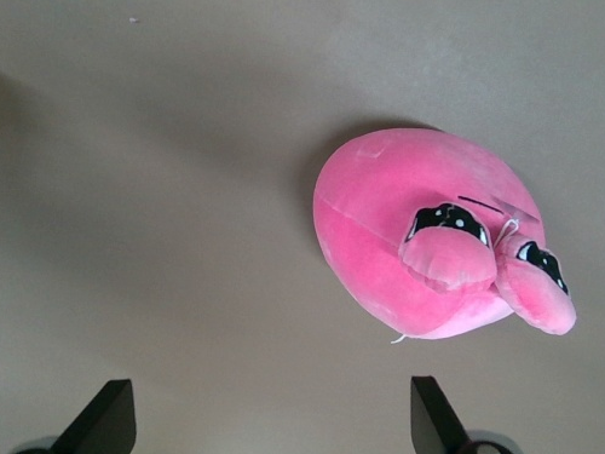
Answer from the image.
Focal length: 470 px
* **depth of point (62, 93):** 42.3 centimeters.
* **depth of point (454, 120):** 41.3 centimeters.
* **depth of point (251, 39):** 39.9 centimeters.
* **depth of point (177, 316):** 49.5 centimeters.
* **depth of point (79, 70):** 41.5 centimeters.
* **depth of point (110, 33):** 40.3 centimeters.
